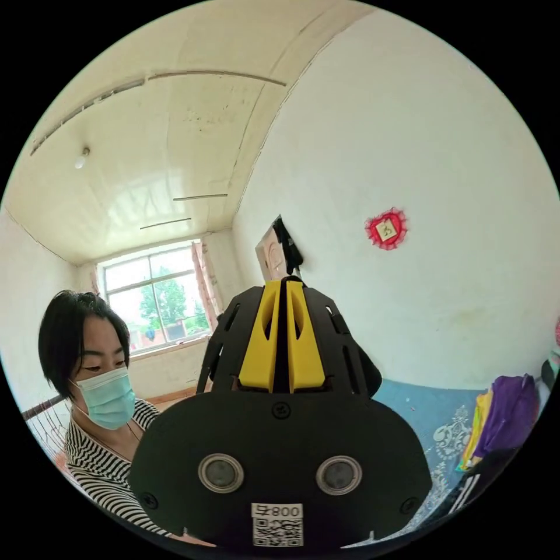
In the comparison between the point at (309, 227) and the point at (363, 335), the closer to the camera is the point at (363, 335).
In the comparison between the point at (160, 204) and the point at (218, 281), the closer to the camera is the point at (160, 204).
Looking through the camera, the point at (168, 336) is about 3.19 m away.
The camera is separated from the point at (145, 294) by 3.21 m.
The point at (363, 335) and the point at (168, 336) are 3.96 m apart.
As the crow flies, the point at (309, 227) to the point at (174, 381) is 4.06 m.
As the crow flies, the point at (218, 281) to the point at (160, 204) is 2.15 m.
